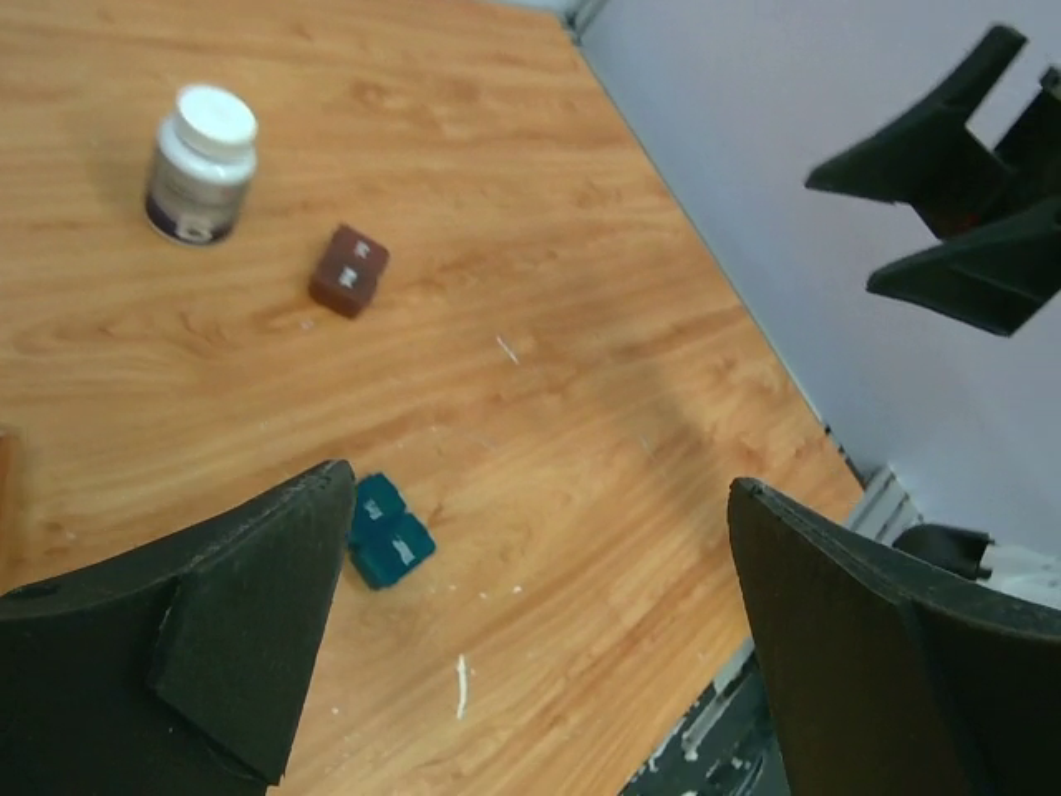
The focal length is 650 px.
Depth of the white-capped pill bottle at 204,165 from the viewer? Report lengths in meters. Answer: 0.344 m, roughly.
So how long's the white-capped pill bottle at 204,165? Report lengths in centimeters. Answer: I'd guess 9.2 cm.
